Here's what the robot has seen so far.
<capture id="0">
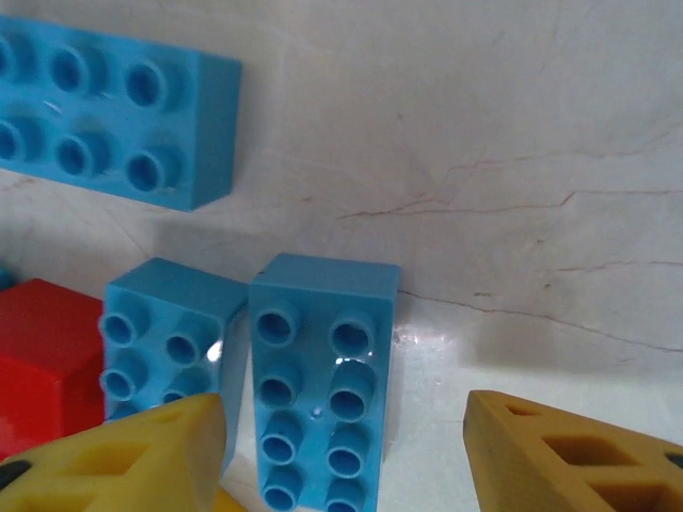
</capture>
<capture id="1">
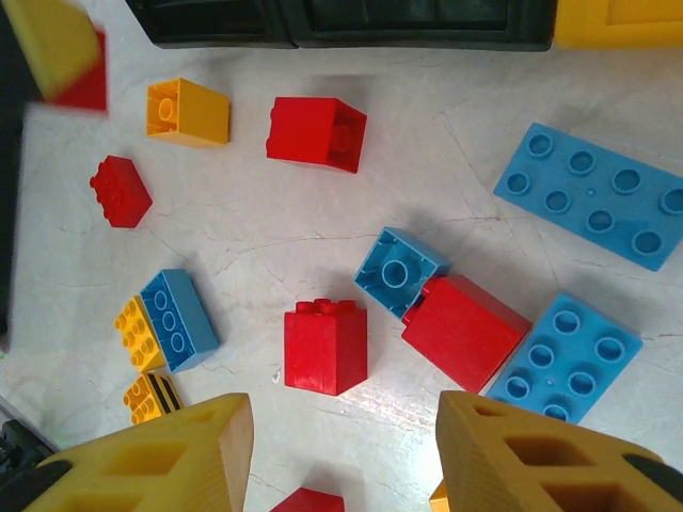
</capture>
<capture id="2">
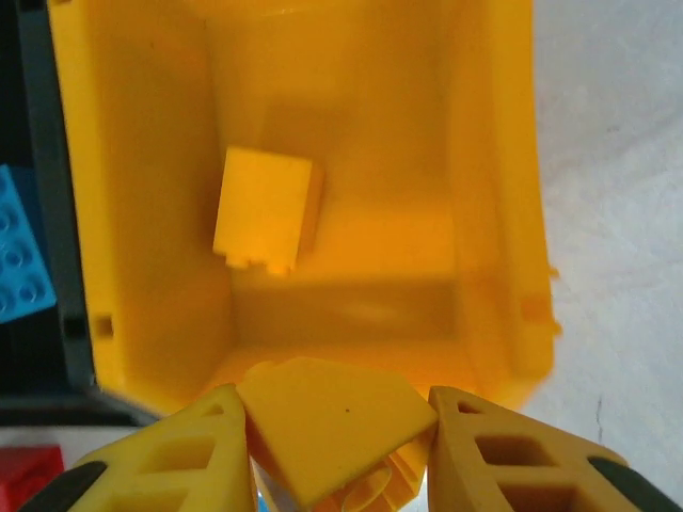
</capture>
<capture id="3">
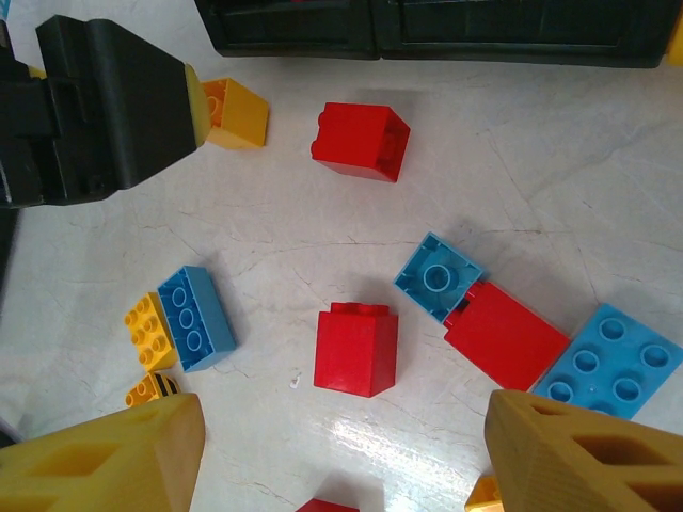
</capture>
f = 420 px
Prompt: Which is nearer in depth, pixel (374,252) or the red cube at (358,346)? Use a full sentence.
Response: Of pixel (374,252) and the red cube at (358,346), nearest the camera position is the red cube at (358,346).

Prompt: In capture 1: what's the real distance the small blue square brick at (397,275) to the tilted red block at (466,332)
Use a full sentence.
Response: Measured point to point, the small blue square brick at (397,275) and the tilted red block at (466,332) are 0.045 m apart.

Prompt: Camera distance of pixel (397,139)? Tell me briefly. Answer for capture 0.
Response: The distance between the lens and pixel (397,139) is 0.092 m.

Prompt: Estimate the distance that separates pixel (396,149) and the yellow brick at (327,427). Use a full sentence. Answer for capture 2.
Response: A string stretched from pixel (396,149) to the yellow brick at (327,427) would measure 0.126 m.

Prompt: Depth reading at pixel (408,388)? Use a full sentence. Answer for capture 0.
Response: Relative to the camera, pixel (408,388) sits at a depth of 0.113 m.

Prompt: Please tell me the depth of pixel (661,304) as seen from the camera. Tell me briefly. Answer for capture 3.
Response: Pixel (661,304) sits 0.172 m from the camera.

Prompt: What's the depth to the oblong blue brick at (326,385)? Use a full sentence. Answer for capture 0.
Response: The distance from the camera to the oblong blue brick at (326,385) is 0.093 m.

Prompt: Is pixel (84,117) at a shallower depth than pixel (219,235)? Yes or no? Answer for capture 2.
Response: Yes

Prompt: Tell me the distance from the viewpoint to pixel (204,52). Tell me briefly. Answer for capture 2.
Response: Pixel (204,52) has a depth from the camera of 0.170 m.

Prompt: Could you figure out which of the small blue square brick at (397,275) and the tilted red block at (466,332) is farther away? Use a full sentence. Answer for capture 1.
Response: Of the small blue square brick at (397,275) and the tilted red block at (466,332), the more remote from the camera is the small blue square brick.

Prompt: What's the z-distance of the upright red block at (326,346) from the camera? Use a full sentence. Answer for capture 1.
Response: The upright red block at (326,346) has a depth from the camera of 0.202 m.

